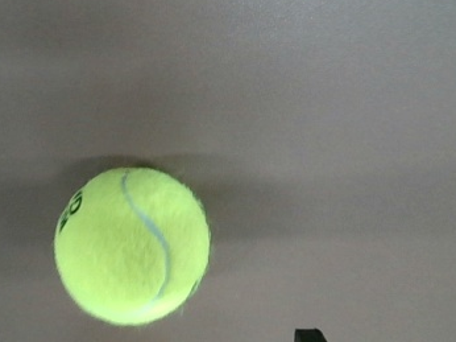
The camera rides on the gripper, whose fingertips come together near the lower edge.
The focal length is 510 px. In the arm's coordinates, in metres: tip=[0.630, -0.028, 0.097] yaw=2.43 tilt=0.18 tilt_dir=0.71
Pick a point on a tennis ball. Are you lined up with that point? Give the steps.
Tennis ball: at (132, 234)
Going straight down, the gripper lands at: (152, 279)
Error right in the image ≈ -0.007 m
Error up in the image ≈ 0.016 m
Image right, in the arm's axes = (cos(yaw), sin(yaw)) = (cos(2.43), sin(2.43)) = (-0.757, 0.653)
Image up, in the arm's axes = (-sin(yaw), cos(yaw)) = (-0.653, -0.757)
Move = error right × image right + error up × image up = -0.007 × (-0.757, 0.653) + 0.016 × (-0.653, -0.757) = (-0.005, -0.017) m
New position = tip + move = (0.630, -0.028) + (-0.005, -0.017) = (0.625, -0.045) m
Length of the move = √((-0.005)² + (-0.017)²) = 0.018 m
Lined up (within 0.02 m)? 0.018 < 0.02, so yes
